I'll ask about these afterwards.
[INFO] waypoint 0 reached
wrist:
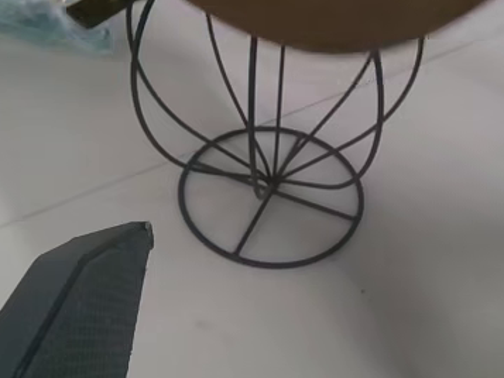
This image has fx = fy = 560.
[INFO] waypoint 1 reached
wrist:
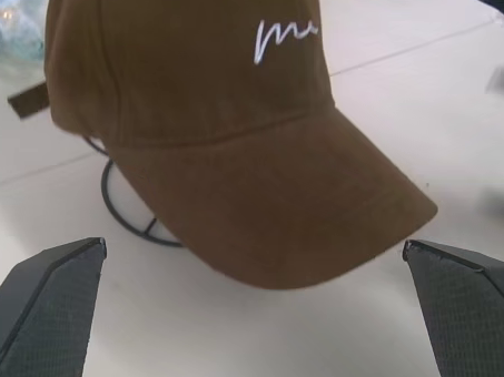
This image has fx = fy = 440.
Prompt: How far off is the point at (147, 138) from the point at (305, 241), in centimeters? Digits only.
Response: 9.5

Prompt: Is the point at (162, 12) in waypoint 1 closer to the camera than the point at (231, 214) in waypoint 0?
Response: yep

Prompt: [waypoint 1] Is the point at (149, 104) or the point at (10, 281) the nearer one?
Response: point at (10, 281)

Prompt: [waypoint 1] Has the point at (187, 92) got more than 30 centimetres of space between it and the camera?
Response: nope

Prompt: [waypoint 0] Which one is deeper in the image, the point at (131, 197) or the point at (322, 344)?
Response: point at (131, 197)

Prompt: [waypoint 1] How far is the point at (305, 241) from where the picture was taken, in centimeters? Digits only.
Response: 21.7

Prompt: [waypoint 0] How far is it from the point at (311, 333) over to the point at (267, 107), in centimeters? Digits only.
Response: 18.8

